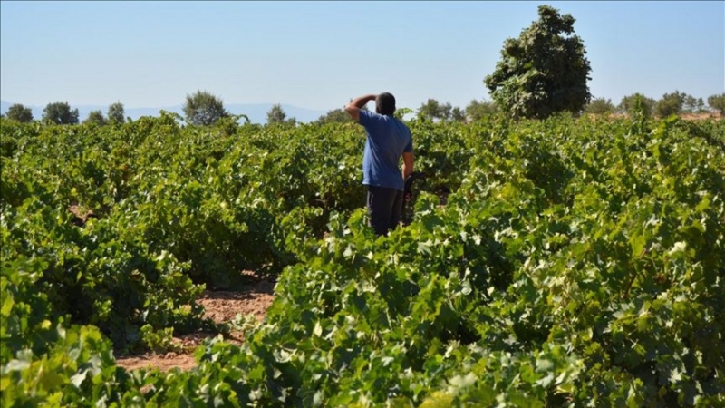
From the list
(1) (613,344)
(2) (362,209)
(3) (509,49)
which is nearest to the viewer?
(1) (613,344)

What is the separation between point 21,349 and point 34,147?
47.0 ft

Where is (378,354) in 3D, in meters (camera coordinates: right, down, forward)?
(0.06, 0.56, 3.48)

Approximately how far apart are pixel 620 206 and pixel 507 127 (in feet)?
37.0

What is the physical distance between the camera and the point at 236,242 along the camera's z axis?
8891 millimetres

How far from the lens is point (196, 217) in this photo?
27.7ft

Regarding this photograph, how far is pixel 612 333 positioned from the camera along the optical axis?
4602 millimetres

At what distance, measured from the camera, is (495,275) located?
18.3 feet

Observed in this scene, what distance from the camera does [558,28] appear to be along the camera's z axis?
1892 inches

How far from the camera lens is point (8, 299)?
11.5ft

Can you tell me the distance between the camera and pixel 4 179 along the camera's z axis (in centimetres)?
1031

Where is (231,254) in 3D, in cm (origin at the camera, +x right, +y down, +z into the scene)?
(-125, 48, 888)

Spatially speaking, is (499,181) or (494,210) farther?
(499,181)

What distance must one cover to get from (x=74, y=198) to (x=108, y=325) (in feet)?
21.1

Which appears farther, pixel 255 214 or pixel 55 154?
pixel 55 154

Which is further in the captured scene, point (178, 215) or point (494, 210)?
point (178, 215)

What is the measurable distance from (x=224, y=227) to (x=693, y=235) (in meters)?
4.58

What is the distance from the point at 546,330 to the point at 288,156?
307 inches

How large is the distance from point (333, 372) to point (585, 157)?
674cm

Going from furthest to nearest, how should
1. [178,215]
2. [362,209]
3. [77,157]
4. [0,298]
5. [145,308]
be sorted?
[77,157]
[178,215]
[145,308]
[362,209]
[0,298]

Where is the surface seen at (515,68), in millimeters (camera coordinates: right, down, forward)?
(8063, -7154, 49156)

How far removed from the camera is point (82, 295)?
651cm

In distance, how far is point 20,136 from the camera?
72.4 feet
